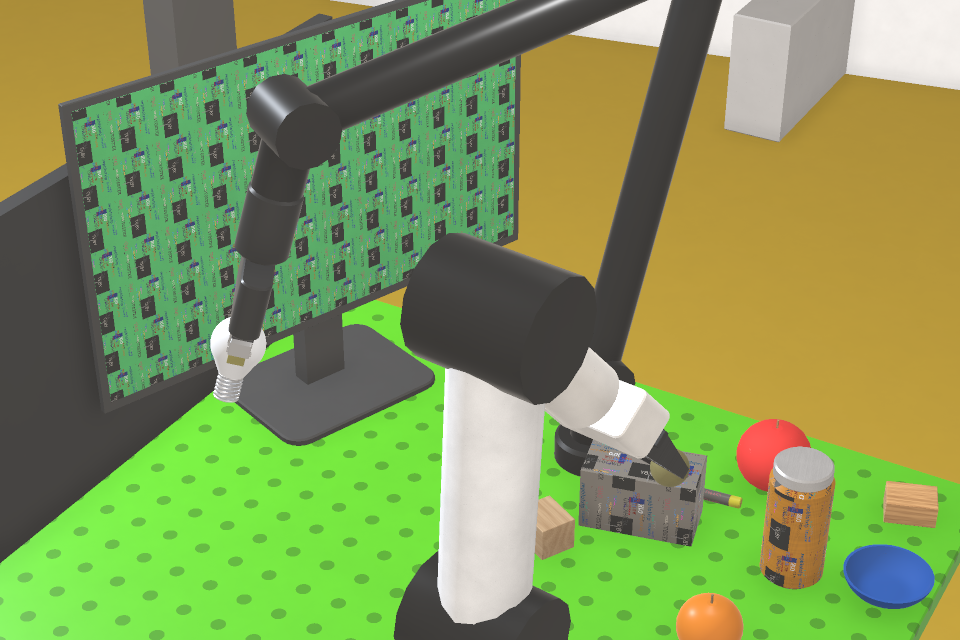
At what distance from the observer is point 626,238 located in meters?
1.849

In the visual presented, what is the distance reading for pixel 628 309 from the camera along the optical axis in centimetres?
188.8

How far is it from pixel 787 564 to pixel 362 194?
0.644 meters

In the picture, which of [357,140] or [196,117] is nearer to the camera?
[196,117]

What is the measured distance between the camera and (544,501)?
6.162 ft

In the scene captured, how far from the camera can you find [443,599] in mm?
1489

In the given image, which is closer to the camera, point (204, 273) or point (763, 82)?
point (204, 273)

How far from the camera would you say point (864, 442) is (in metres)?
3.331

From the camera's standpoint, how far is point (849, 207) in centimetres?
411.3

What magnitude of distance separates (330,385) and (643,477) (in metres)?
0.448

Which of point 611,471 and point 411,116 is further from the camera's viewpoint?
point 411,116

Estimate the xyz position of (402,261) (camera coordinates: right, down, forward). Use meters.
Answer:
(-0.094, -0.071, 2.116)

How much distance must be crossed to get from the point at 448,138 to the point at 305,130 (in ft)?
1.814

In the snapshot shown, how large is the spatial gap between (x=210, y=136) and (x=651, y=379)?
180.3 centimetres

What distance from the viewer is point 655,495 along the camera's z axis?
6.075 ft

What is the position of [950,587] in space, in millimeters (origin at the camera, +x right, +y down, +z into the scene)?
(802, 456, 2981)

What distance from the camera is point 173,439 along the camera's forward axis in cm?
203.7

